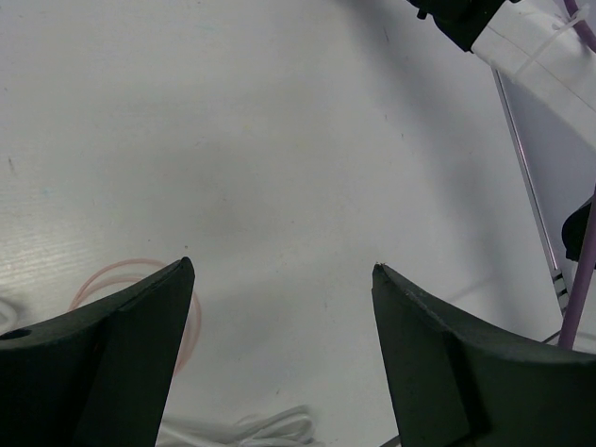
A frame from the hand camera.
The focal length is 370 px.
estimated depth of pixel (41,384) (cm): 6.2
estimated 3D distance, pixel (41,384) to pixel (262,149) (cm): 38.0
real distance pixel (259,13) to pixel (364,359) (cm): 44.2
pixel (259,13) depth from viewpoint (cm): 45.5
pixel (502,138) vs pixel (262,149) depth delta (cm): 22.2
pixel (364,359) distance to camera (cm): 44.2
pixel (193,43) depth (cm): 40.8
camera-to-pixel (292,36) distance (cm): 47.2
